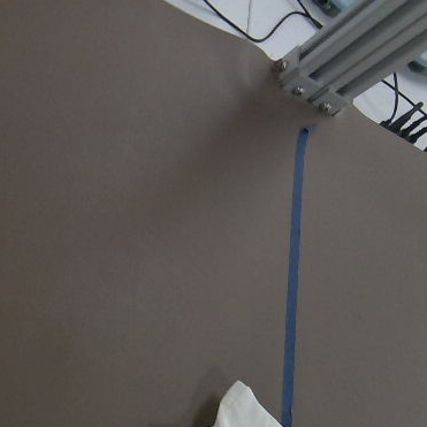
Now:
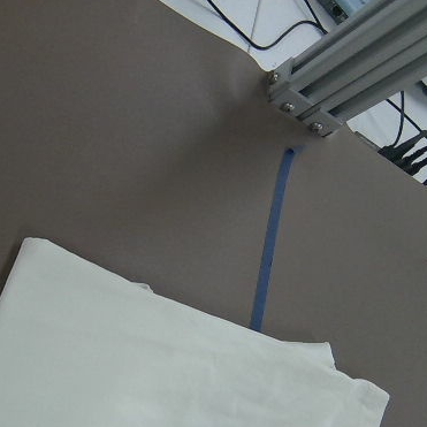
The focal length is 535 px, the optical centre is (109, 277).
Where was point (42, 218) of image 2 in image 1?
[97, 209]
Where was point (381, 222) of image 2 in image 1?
[392, 190]
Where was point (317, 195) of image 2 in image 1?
[332, 169]
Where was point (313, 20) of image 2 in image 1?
[302, 10]
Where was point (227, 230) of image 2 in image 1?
[258, 208]
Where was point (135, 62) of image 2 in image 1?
[159, 62]
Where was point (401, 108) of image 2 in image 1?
[394, 86]
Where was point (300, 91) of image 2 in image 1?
[310, 75]
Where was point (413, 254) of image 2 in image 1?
[424, 217]
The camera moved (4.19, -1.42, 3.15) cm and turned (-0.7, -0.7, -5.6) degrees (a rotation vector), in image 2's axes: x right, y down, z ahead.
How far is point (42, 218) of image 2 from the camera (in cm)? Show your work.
In image 1: (97, 209)
Lens distortion: small
Corrected for the turn = (97, 209) rotated by (0.7, 0.7, 5.6) degrees = (111, 202)
Parallax in x = 111 − 42 = 69 px
Pixels from centre = 111 − 109 = 2 px
Depth = (focal length × move right − pixels from centre × move ahead) ÷ parallax = (535 × 4.19 − 2 × 3.15) ÷ 69 = (2241.65 − 6.3) ÷ 69 = 2235.35 ÷ 69 = 32.4 cm
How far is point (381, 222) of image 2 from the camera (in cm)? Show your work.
In image 1: (392, 190)
Lens distortion: small
Corrected for the turn = (392, 190) rotated by (0.7, 0.7, 5.6) degrees = (408, 211)
Parallax in x = 408 − 381 = 27 px
Pixels from centre = 408 − 109 = 299 px
Depth = (focal length × move right − pixels from centre × move ahead) ÷ parallax = (535 × 4.19 − 299 × 3.15) ÷ 27 = (2241.65 − 941.85) ÷ 27 = 1299.8 ÷ 27 = 48.1 cm
